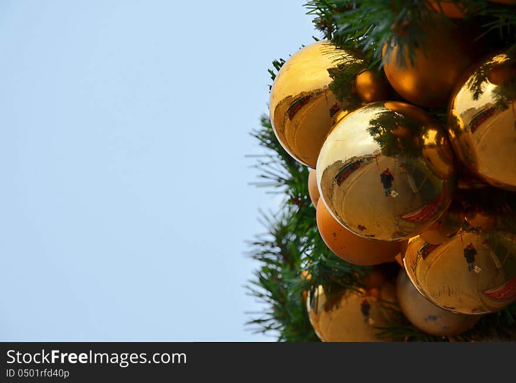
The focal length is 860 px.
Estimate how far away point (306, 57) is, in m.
1.04
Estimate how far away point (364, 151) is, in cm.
91.2
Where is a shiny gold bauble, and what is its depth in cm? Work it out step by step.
Pixel: (381, 153)
Opposite edges: (369, 239), (403, 102)
Span in pixels = √((403 − 369)² + (239 − 102)²) = 141 px
Physical span ≈ 15.0 cm
Depth = focal length × physical span ÷ span in pixels = 860 × 15.0 ÷ 141 = 91.5 cm
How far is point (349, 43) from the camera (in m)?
1.05
